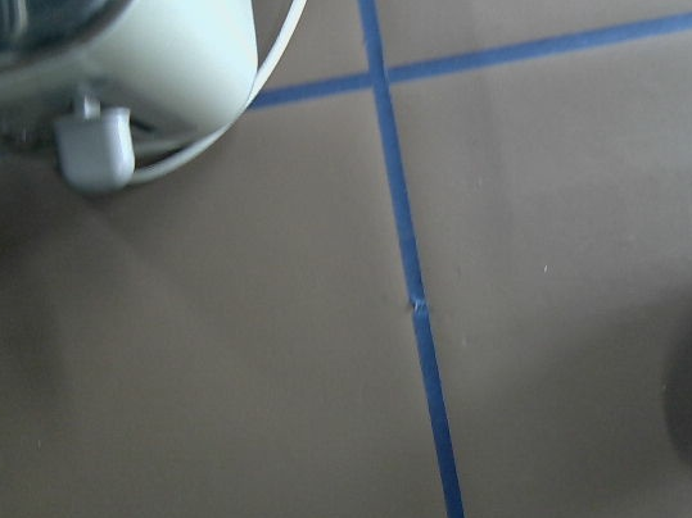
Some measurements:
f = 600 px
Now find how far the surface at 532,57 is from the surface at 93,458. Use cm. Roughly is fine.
Approximately 35 centimetres.
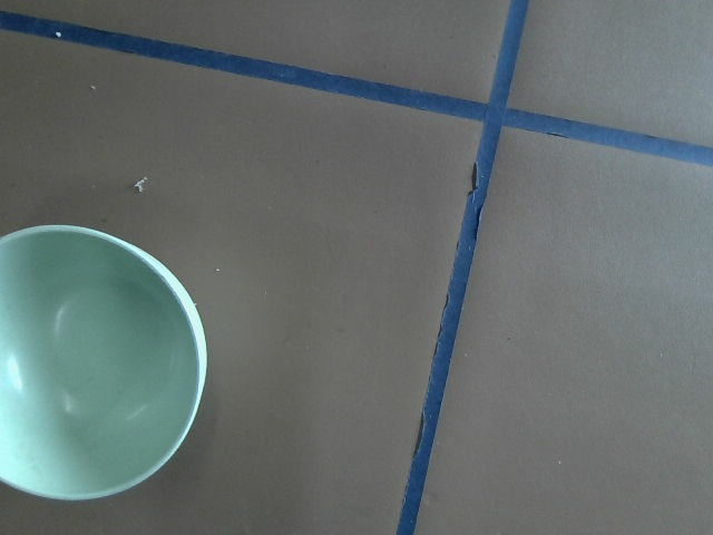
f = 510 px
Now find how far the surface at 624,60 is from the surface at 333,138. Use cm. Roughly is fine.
Approximately 17 centimetres.
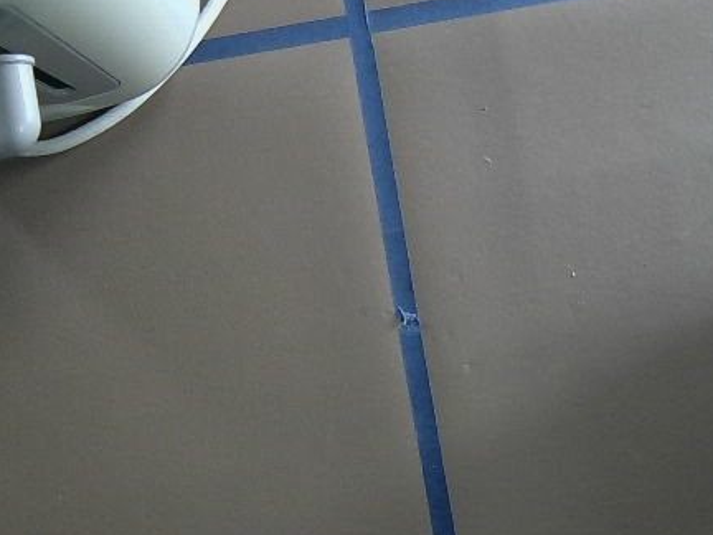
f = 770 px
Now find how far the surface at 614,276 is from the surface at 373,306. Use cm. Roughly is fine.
Approximately 11 centimetres.
